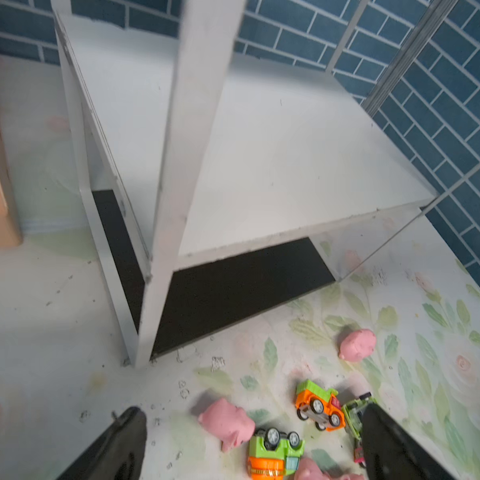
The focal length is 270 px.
Of the two objects the pig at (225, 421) and the dark bottom board at (198, 311), the farther one from the fingertips is the dark bottom board.
Best lateral move for the gripper to line up with the orange truck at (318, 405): right.
the on-screen vertical direction for getting the orange truck to the dark bottom board at (198, 311) is up
